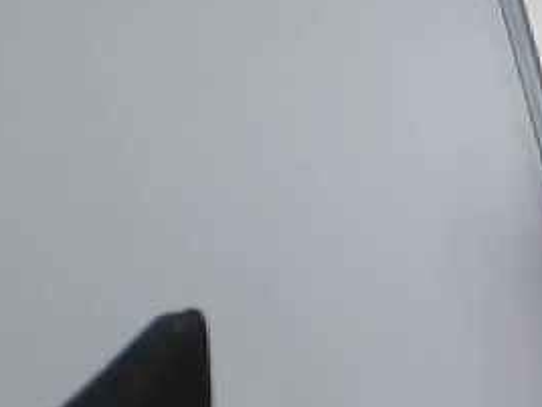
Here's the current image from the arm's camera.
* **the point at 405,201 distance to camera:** 346 millimeters
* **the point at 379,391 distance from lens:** 352 millimeters
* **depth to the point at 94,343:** 391 millimeters
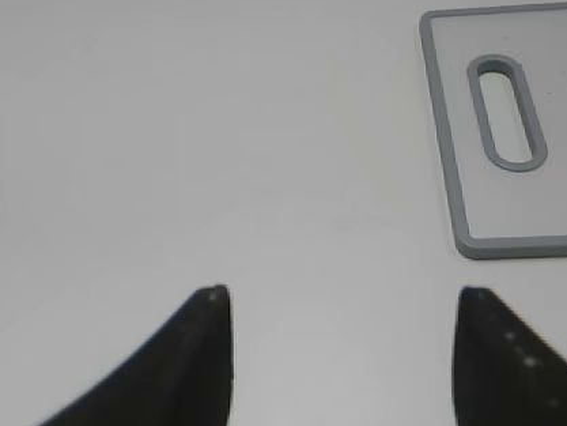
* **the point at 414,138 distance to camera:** 449 millimeters
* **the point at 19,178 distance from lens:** 467 millimeters
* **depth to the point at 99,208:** 443 millimeters
